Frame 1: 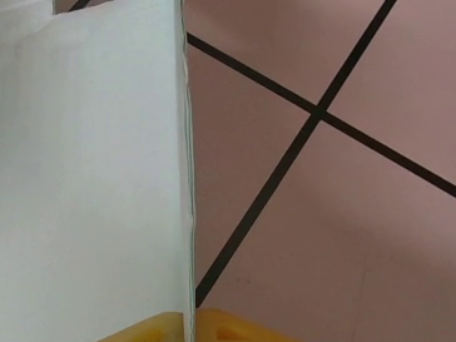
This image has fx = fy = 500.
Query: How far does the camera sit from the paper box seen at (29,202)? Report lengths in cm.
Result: 14.0cm from the camera.
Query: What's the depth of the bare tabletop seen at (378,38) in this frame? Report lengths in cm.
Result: 19.2cm from the camera.
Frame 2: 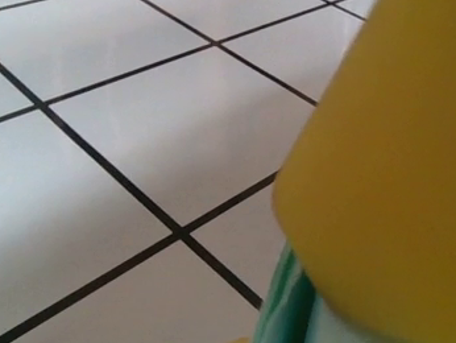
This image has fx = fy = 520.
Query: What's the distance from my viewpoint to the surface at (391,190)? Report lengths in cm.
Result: That's 3.7cm.
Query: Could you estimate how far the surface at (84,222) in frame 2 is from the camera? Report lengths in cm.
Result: Maybe 19.0cm.
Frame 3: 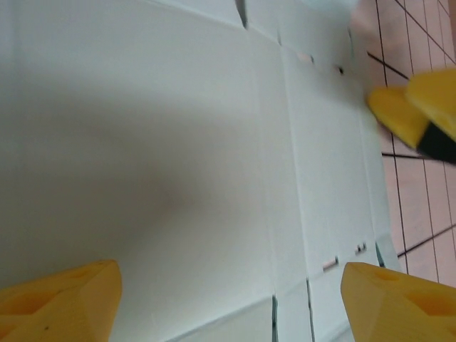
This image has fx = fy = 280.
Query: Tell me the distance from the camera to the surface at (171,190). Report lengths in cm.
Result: 12.1cm or so.
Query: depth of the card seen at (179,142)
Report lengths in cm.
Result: 12.6cm from the camera.
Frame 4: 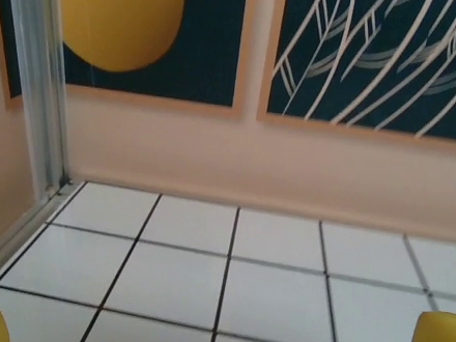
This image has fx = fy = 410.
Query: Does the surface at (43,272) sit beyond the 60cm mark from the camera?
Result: nope
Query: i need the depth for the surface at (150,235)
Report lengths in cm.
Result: I'd say 44.0cm.
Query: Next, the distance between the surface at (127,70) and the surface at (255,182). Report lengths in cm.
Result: roughly 21.5cm
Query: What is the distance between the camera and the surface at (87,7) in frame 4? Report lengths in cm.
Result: Estimated at 47.2cm.
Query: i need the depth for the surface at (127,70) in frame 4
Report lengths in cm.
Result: Roughly 49.9cm.
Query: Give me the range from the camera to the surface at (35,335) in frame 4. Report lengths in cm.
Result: The depth is 30.8cm.
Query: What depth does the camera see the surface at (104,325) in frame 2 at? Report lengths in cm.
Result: 15.9cm or so.
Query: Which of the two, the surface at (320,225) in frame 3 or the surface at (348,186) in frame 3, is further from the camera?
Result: The surface at (348,186) in frame 3 is further.
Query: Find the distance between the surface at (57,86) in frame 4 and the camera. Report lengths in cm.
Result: 50.7cm, roughly.
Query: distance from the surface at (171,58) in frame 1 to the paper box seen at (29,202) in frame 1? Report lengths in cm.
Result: The distance is about 6.2cm.
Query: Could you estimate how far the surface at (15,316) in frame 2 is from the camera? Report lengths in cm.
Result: I'd say 16.1cm.
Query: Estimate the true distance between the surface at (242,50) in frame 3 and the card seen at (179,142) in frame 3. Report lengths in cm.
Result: My estimate is 7.1cm.
